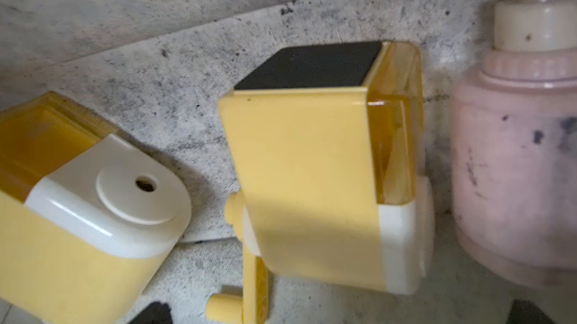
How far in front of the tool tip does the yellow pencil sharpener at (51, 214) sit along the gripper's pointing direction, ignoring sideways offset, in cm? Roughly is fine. 4
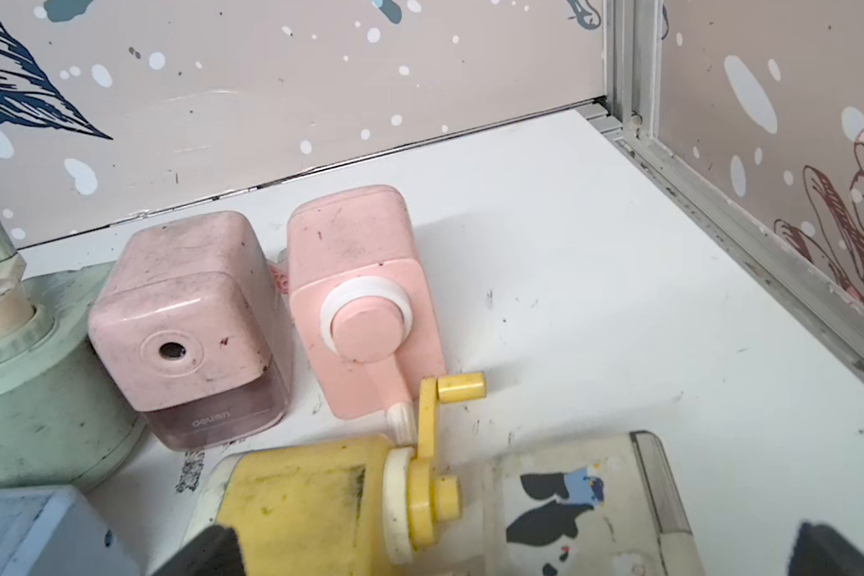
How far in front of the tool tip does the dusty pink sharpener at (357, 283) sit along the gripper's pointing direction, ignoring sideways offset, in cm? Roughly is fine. 12
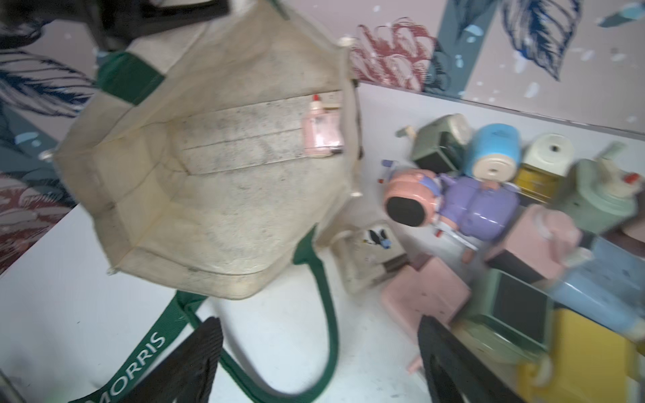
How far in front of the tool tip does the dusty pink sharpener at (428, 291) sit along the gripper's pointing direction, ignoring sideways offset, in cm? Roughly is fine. 12
